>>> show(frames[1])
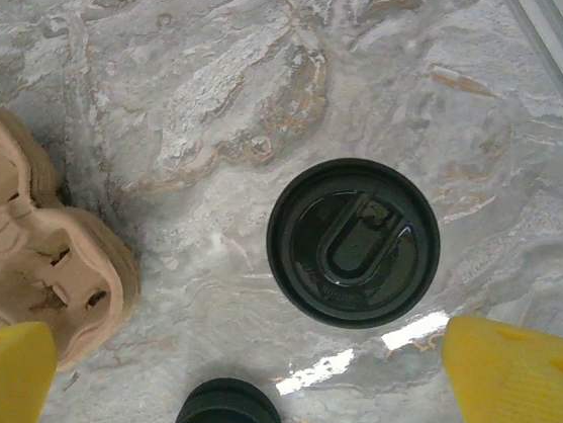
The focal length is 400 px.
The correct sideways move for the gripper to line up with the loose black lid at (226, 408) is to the left.
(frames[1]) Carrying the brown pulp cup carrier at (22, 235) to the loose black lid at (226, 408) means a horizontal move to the right in the frame.
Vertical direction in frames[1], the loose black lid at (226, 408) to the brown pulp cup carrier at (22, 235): up.
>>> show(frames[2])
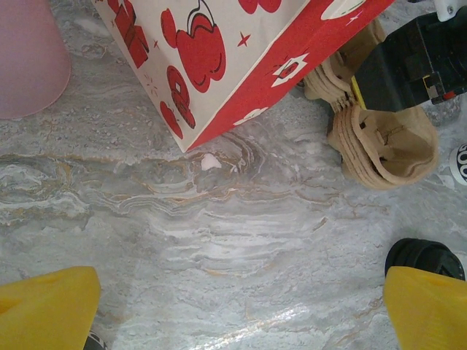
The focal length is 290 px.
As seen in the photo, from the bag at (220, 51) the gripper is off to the right.
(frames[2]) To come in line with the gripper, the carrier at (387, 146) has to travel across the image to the left.
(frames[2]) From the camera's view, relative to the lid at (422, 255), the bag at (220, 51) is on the left.
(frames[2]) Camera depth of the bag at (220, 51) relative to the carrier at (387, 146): closer.
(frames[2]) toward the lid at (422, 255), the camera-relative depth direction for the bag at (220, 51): farther
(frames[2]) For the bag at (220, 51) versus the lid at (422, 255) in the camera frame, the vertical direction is up.
